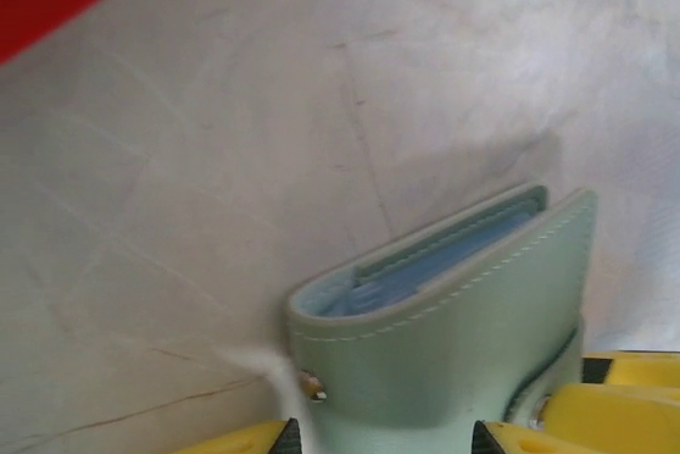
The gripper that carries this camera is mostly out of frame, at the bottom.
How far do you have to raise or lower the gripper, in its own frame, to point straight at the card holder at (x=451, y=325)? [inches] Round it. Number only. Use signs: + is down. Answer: -1
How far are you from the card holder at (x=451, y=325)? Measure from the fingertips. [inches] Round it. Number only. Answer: 1
